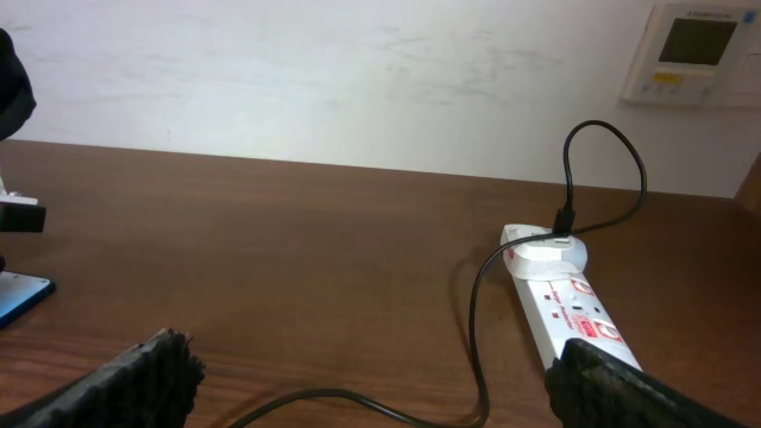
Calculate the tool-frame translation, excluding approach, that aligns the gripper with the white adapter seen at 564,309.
Move 15.7 cm to the right and 13.8 cm down.

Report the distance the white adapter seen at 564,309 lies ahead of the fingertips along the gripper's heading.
Roughly 19.1 cm ahead of the tips.

